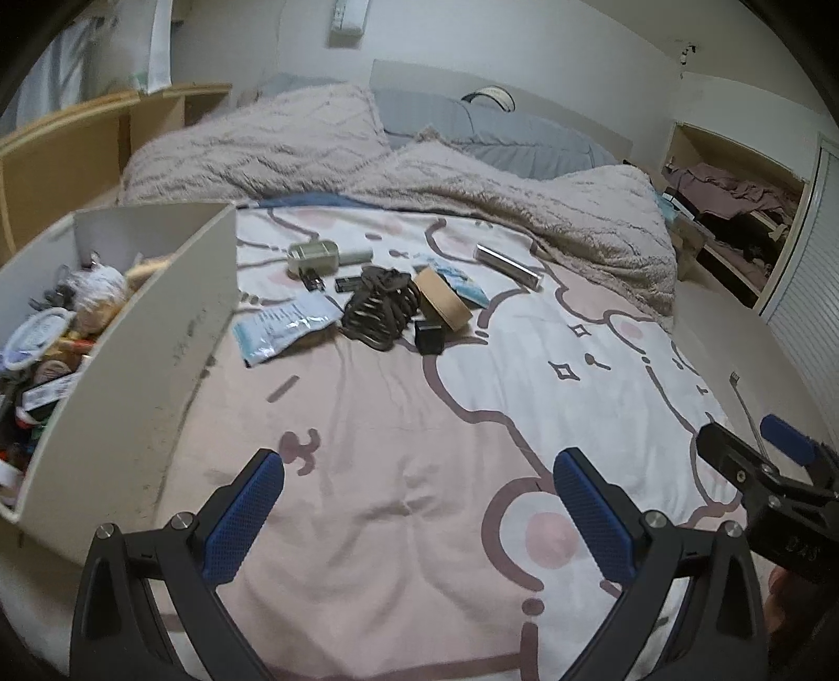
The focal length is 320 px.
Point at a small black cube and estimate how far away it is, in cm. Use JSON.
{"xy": [429, 336], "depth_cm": 28.8}
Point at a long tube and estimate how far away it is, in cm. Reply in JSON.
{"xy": [507, 265], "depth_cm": 43.1}
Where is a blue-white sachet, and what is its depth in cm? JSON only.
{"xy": [464, 283], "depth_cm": 36.4}
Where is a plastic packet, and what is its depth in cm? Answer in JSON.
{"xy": [283, 328], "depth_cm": 26.7}
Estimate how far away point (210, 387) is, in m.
0.23
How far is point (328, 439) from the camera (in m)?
0.21
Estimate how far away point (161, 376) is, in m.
0.16
